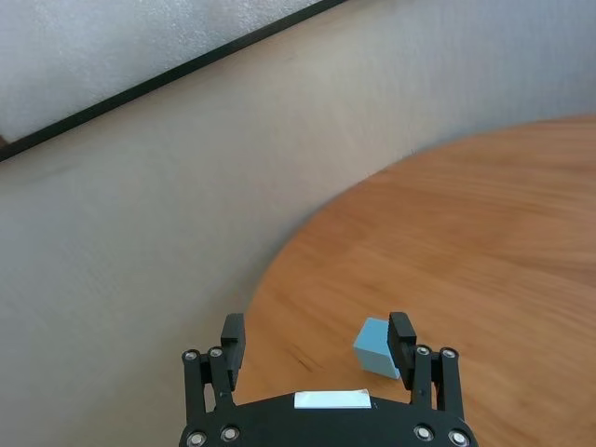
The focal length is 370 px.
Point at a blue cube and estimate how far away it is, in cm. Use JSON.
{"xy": [371, 348], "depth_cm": 27.4}
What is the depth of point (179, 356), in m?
0.571
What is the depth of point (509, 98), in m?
0.611
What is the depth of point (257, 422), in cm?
10.1
